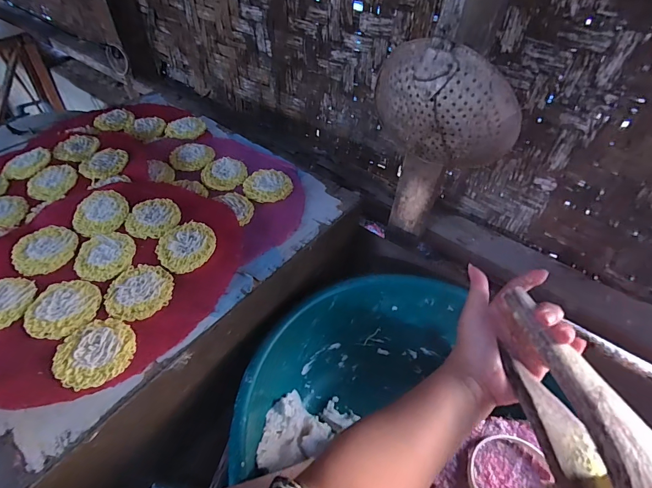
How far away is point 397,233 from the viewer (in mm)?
672

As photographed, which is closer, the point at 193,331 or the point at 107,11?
the point at 193,331

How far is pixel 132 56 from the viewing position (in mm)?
998

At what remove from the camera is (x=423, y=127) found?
44.9 centimetres

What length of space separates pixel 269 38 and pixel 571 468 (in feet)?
2.685

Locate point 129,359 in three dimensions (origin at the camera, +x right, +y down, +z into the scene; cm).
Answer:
(-21.7, 12.6, 38.4)

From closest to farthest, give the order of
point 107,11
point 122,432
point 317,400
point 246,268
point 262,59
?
point 122,432 → point 246,268 → point 317,400 → point 262,59 → point 107,11

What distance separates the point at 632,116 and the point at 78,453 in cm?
74.6

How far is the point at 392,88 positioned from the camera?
447mm

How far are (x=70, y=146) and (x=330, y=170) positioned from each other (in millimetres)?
507

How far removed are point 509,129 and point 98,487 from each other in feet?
1.997

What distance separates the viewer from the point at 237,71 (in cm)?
86.1

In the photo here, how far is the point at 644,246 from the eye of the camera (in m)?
0.581

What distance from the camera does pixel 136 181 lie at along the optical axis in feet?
1.831

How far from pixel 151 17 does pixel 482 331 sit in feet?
3.660

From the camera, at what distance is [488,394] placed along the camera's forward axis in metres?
0.361

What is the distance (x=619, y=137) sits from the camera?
52.3 centimetres

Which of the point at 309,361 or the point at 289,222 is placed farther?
the point at 309,361

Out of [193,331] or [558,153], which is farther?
[558,153]

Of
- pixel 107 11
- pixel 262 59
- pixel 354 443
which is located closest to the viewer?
pixel 354 443

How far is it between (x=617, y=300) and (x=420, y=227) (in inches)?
11.83

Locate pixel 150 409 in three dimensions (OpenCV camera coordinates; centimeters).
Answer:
(-19.7, 18.4, 39.6)

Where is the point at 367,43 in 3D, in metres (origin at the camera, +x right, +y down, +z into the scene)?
(0.069, -0.351, 0.625)
